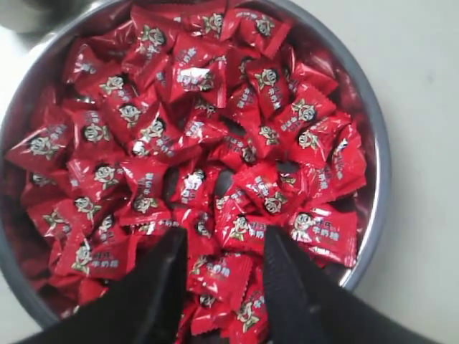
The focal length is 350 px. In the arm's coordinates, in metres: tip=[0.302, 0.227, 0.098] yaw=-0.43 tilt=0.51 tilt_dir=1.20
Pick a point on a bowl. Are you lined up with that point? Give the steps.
Bowl: at (318, 46)
Spot straight below the gripper: (229, 233)
Error right in the picture ≈ 0.055 m
Error up in the picture ≈ 0.118 m
Picture right, in the arm's axes = (cos(yaw), sin(yaw)) = (cos(-0.43), sin(-0.43)) = (0.909, -0.417)
Picture up, in the arm's axes = (-sin(yaw), cos(yaw)) = (0.417, 0.909)
Move = error right · picture right + error up · picture up = 0.055 · (0.909, -0.417) + 0.118 · (0.417, 0.909) = (0.099, 0.084) m
Goal = tip + move = (0.302, 0.227) + (0.099, 0.084) = (0.401, 0.311) m
Distance to move = √(0.099² + 0.084²) = 0.130 m
Lined up (within 0.02 m)? 0.130 ≥ 0.02, so no
